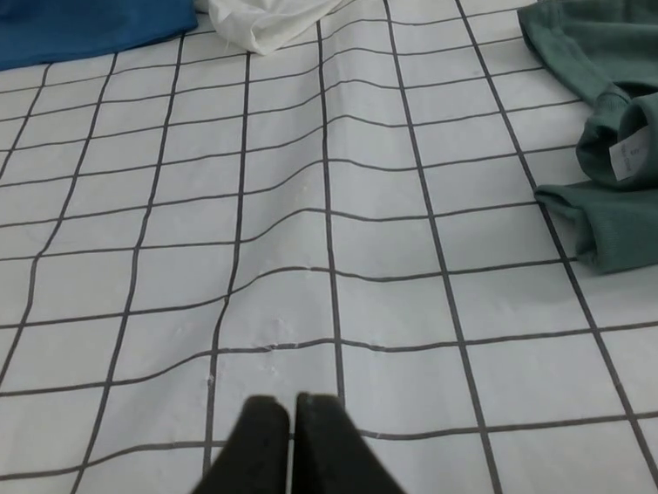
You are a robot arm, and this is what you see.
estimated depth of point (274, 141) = 17 in
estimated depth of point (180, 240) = 15 in
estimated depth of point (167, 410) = 12 in
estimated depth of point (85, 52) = 22 in
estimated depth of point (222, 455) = 4 in
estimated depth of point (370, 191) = 15 in
